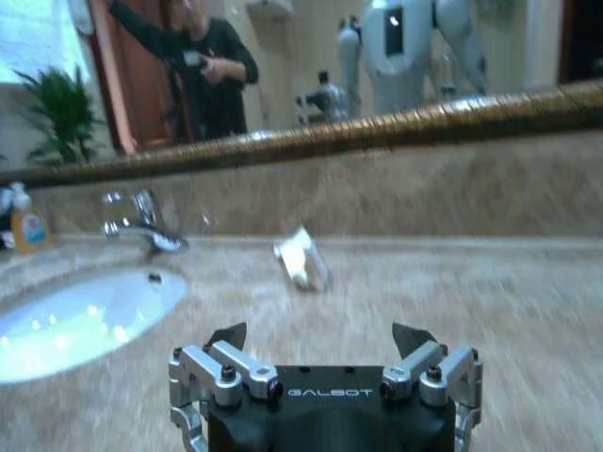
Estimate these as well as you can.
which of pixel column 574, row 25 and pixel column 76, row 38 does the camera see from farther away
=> Pixel column 76, row 38.
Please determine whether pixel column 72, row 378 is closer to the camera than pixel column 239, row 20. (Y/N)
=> Y.
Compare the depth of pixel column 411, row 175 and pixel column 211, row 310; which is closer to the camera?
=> Pixel column 211, row 310.
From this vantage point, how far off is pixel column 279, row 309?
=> About 17.7 in.
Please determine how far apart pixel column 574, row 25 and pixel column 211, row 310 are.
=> About 62.6 in.
